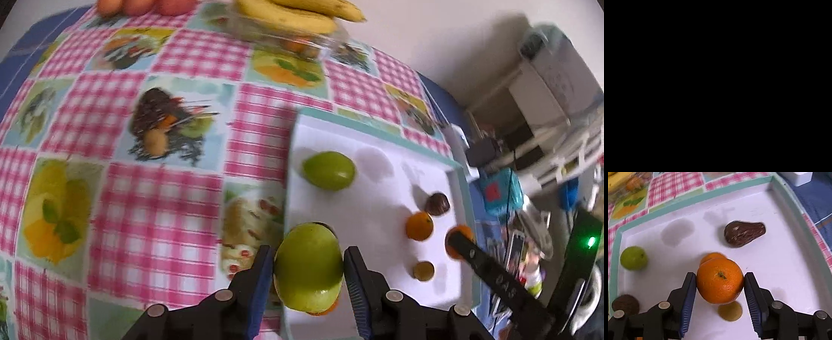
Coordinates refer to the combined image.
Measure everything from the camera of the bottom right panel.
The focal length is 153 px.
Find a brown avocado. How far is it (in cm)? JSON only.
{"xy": [744, 230], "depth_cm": 18.0}
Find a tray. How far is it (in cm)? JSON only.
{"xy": [794, 252], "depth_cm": 18.2}
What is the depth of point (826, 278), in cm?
14.1
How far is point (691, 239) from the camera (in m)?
0.225
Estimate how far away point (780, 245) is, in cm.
19.1
